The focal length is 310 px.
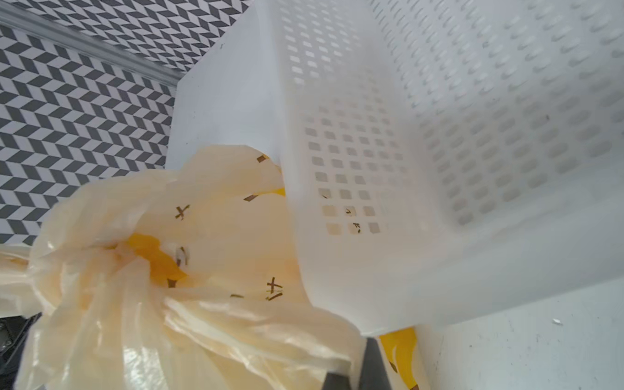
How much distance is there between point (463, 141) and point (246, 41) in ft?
1.387

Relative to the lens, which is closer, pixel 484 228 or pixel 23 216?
pixel 484 228

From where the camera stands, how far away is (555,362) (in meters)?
0.169

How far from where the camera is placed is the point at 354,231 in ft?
0.608

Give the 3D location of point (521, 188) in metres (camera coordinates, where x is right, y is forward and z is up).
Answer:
(0.122, 0.176, 0.004)

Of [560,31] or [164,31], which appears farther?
[164,31]

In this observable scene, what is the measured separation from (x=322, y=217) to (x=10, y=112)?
2.463 feet

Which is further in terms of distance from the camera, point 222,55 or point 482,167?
point 222,55

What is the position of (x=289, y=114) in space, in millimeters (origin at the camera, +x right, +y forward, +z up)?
(-14, 203, 50)

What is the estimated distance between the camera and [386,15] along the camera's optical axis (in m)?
0.272

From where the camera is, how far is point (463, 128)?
20.7cm

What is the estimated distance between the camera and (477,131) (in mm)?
199

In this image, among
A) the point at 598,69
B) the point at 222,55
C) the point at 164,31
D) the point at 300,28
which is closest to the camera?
the point at 598,69

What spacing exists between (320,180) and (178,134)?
1.844ft

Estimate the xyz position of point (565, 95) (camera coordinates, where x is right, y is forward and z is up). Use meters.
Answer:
(0.144, 0.165, 0.053)

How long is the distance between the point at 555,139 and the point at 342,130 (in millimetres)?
126

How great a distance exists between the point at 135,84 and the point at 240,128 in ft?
1.503

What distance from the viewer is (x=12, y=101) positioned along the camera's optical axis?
0.619 meters

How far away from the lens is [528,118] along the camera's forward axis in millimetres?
178

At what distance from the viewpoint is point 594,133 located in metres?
0.154

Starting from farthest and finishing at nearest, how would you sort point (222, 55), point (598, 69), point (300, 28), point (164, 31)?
1. point (164, 31)
2. point (222, 55)
3. point (300, 28)
4. point (598, 69)

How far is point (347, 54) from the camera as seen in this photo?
259 millimetres

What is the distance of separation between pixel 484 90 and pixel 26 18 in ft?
2.796
